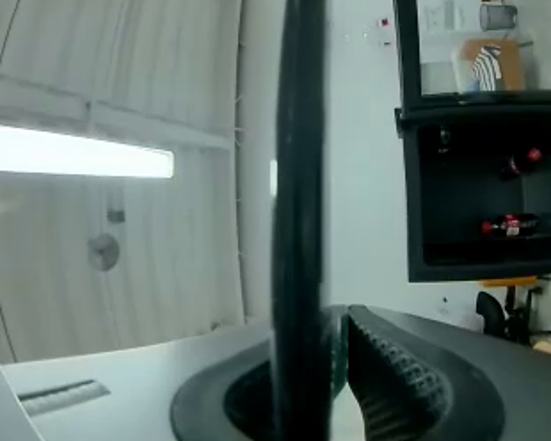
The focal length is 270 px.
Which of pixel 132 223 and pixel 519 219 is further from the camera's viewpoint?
pixel 132 223

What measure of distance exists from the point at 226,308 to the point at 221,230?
86.1 cm

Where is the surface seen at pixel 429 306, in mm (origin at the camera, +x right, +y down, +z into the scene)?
(1358, 837, 2171)

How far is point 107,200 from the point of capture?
1782 mm

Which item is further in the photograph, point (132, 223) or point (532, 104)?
point (132, 223)

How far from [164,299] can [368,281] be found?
5.851 ft

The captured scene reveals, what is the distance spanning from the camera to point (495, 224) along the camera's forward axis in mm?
549

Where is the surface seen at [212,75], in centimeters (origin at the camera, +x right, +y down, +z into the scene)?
(-72.1, -148.6, 262.9)

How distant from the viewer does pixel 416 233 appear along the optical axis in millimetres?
503

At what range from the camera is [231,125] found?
2642mm

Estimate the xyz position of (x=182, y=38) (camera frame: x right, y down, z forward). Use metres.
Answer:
(-0.940, -1.617, 2.168)

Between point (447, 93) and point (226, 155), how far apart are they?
2.437 meters

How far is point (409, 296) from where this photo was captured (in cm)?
224.5

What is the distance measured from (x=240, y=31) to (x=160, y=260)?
253.5cm

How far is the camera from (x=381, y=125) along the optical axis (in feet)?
7.147

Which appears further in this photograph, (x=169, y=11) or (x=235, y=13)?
(x=235, y=13)

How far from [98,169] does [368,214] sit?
6.693 ft

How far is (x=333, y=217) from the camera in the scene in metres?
2.480

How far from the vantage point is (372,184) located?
229.0cm

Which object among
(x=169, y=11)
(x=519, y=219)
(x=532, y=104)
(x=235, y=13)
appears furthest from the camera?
(x=235, y=13)

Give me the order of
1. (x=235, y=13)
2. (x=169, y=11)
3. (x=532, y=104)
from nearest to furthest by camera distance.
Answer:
(x=532, y=104)
(x=169, y=11)
(x=235, y=13)

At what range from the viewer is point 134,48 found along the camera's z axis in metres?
1.768

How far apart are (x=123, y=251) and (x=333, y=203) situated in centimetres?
176.0
